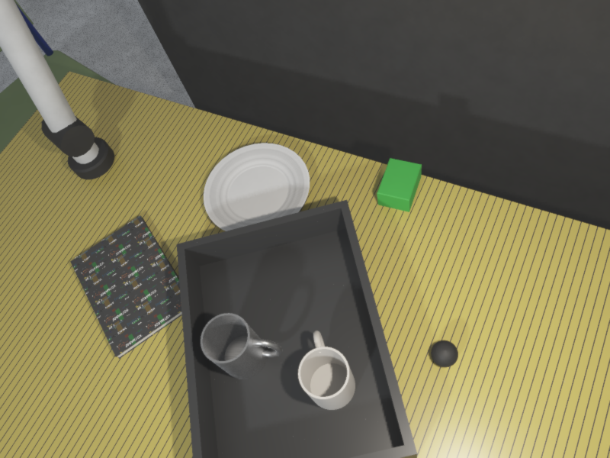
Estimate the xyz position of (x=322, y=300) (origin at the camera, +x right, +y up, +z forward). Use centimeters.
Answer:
(3.0, -11.9, 87.2)

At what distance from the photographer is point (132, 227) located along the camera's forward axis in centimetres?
100.1

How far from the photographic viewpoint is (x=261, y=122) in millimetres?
1663

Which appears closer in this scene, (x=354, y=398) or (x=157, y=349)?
(x=354, y=398)

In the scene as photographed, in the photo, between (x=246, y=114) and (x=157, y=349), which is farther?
(x=246, y=114)

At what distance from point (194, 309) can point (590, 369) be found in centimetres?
60.6

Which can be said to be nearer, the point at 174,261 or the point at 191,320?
the point at 191,320

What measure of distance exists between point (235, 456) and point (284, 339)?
190 mm

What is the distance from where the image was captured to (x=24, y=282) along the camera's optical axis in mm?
1000

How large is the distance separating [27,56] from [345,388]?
0.73 m

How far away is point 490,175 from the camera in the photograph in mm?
1356

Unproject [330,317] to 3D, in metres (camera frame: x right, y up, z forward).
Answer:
(0.042, -0.146, 0.855)

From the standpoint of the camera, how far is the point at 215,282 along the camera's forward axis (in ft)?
3.03

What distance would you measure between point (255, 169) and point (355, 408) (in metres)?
0.49

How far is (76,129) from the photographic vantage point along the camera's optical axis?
98.9cm

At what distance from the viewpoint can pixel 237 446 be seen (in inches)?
30.94

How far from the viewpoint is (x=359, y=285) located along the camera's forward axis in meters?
0.87
